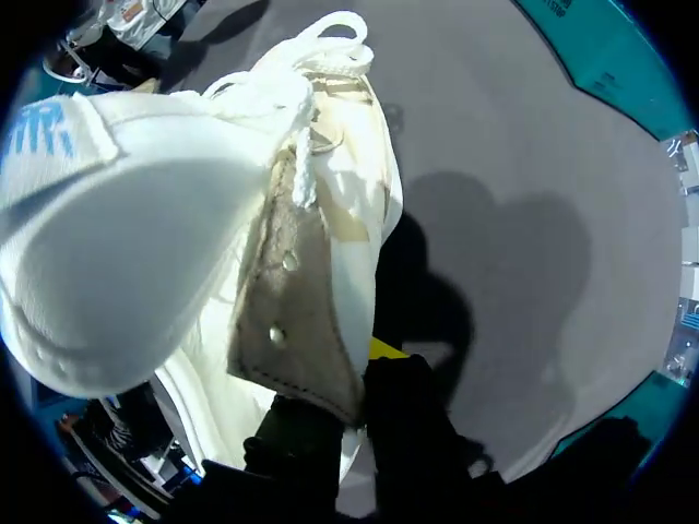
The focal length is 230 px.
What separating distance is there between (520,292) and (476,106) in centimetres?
14.6

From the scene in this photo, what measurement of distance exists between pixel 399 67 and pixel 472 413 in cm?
30.0

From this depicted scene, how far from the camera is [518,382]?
0.134 metres

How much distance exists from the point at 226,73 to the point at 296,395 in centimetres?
31.1

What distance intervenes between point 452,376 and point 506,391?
58 mm

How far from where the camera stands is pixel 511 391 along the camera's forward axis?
13.5 centimetres

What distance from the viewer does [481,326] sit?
0.466 ft

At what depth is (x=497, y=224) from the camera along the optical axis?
5.47 inches

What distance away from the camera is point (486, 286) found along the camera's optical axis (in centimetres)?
14.1

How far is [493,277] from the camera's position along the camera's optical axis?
0.140m

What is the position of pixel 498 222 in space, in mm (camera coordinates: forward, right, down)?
(139, 101, -20)

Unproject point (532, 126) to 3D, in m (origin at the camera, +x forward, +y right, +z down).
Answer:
(0.128, 0.148, -0.104)

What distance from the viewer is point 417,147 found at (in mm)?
148

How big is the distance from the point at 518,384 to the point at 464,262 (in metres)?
0.123

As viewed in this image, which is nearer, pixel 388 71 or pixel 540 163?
pixel 540 163

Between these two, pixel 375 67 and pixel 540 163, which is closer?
pixel 540 163

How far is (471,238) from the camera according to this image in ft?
0.469

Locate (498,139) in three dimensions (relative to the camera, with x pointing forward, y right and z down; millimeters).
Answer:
(136, 109, -85)

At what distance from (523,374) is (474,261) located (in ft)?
0.371

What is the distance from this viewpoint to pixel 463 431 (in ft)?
0.467
